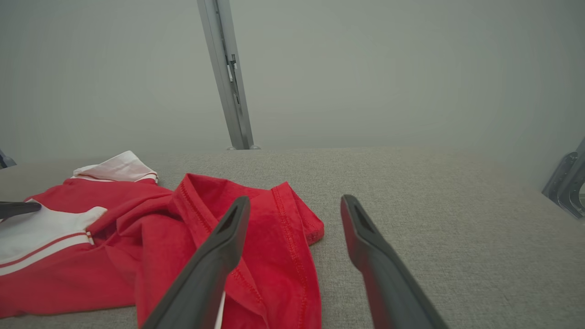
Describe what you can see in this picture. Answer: A rumpled red and white piece of clothing lies on a plain grey surface in front of two dark gripper fingers, with a metal post and a pale wall behind.
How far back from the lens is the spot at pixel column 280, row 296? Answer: Approx. 16.6 centimetres
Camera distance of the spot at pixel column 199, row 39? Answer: Approx. 56.1 centimetres
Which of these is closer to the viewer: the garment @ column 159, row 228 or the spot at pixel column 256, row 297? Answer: The spot at pixel column 256, row 297
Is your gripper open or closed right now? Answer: It's open.
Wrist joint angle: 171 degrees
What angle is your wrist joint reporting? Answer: 171 degrees
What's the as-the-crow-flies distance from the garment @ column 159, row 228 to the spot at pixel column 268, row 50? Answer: Approx. 53.6 centimetres
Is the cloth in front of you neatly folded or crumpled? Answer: It is crumpled.
